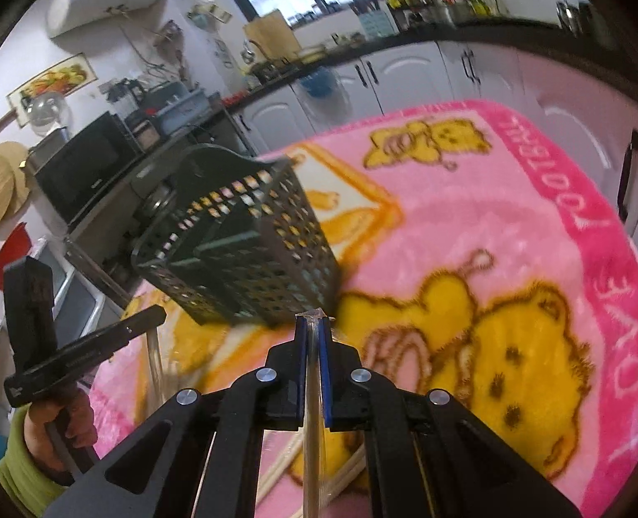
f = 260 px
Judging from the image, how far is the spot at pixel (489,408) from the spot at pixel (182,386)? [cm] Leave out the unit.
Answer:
27.9
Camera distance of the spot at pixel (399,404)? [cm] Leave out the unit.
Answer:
6.5
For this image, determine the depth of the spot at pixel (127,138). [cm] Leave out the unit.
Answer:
68.6
